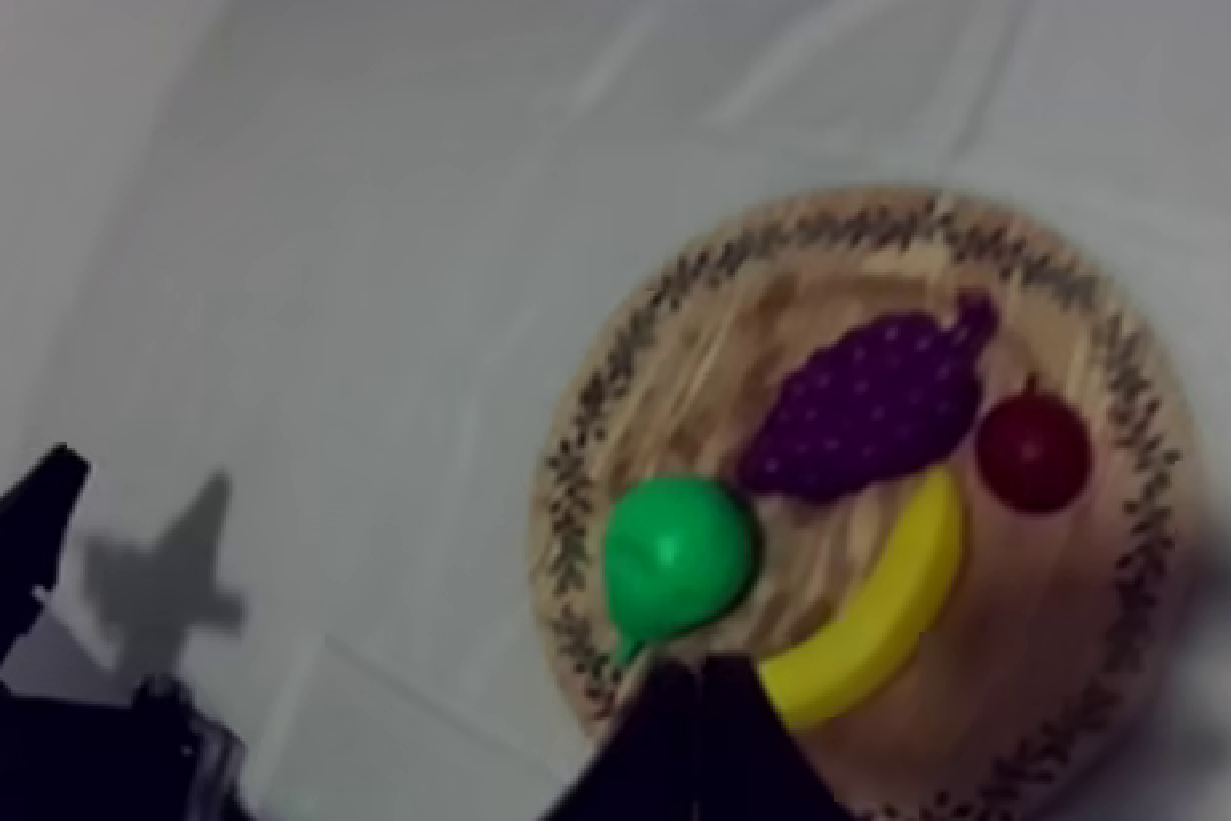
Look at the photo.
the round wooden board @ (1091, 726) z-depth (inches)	15
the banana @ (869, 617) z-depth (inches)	16
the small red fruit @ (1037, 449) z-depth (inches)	15
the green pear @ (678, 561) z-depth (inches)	17
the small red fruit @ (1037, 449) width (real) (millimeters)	49
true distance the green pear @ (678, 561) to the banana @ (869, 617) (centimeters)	8
